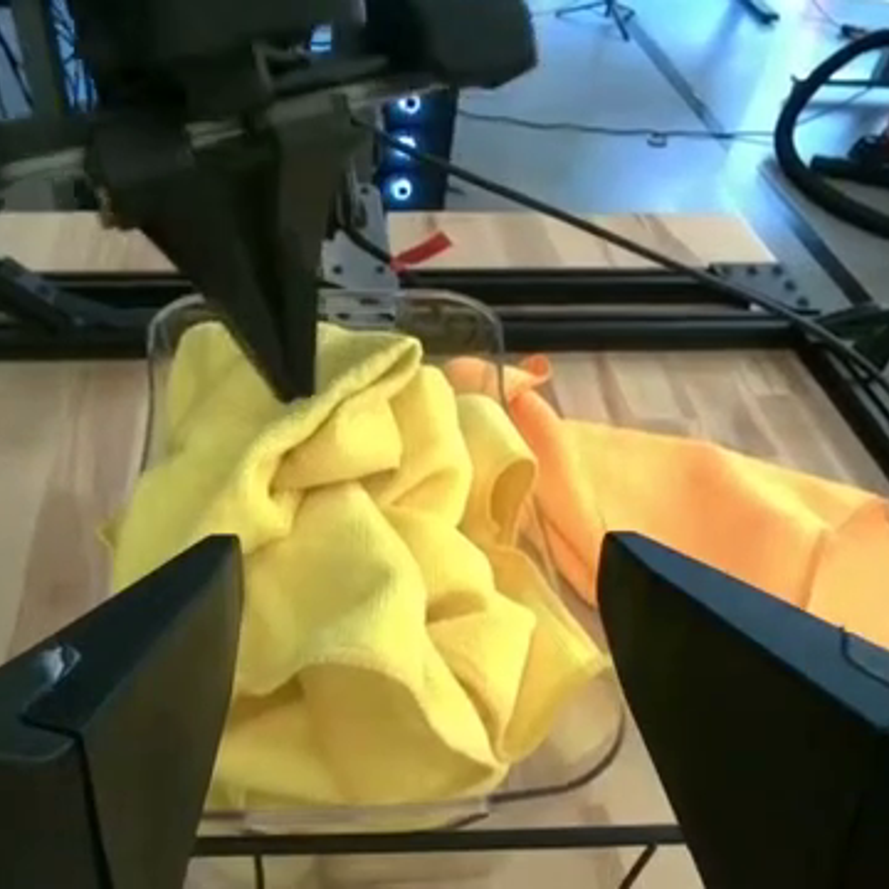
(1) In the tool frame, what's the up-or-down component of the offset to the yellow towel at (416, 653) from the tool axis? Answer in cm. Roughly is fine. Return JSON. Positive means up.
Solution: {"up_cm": -8}
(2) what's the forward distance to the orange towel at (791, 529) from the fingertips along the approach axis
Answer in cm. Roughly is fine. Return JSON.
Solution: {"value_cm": 24}
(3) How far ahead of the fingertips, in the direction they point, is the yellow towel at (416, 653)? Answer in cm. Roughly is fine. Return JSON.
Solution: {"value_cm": 9}
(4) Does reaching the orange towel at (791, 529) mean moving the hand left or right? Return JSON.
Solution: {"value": "right"}
